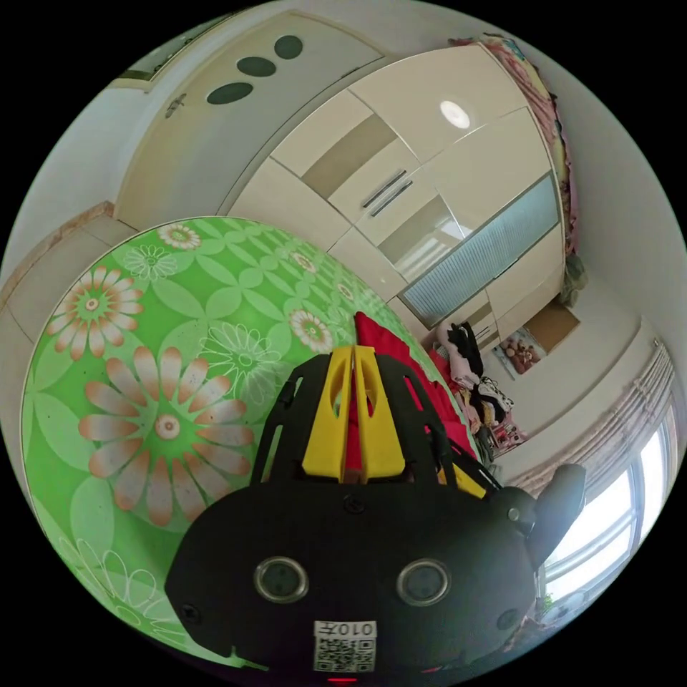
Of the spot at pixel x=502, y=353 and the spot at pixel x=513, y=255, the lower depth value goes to the spot at pixel x=513, y=255.
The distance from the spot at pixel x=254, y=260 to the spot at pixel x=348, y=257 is 763 millimetres.
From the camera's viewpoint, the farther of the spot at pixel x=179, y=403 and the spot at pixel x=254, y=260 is the spot at pixel x=254, y=260.
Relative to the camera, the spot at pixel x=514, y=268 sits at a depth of 1176 millimetres.
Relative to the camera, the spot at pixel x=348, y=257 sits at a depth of 977 millimetres.
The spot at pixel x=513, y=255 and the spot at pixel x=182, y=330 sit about 1829 millimetres from each other.
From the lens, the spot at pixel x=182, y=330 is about 151 millimetres away.
